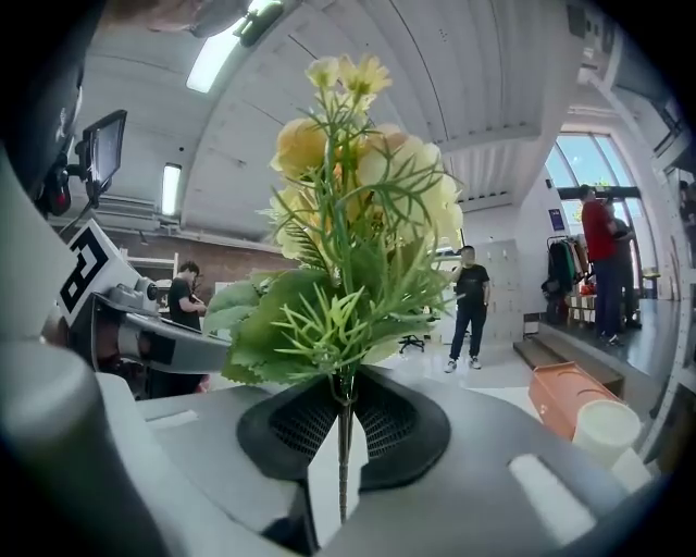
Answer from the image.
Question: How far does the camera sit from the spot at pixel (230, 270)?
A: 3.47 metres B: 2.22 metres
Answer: A: 3.47 metres

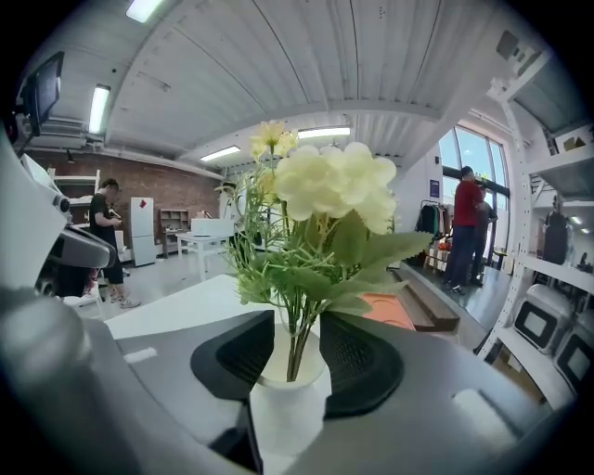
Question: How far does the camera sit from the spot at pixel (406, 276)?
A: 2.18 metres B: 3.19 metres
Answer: A: 2.18 metres

